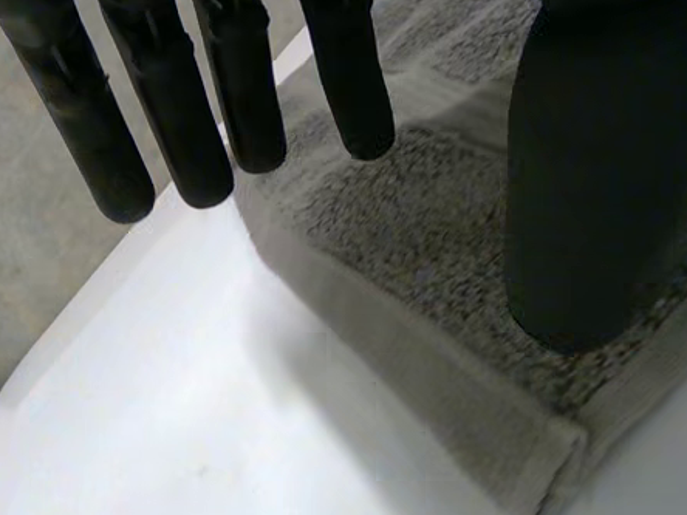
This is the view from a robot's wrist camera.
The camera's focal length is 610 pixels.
[request] i need the depth for pixel (45, 124)
[reply] 550 mm.
[request] From pixel (10, 361), how far is pixel (75, 289)?
[reply] 95 mm.
[request] Can you tell if pixel (3, 388) is more than 1200 mm away from the camera? True or false?
[reply] False.
[request] How far would I have to move to get from pixel (3, 388) to pixel (31, 362) in a straight line?
[reply] 53 mm.
[request] Work out how far pixel (75, 289) is from the camera's viewpoint.
[reply] 594 mm.
[request] I'm wondering how far pixel (300, 20) is from pixel (45, 124).
[reply] 264 mm.
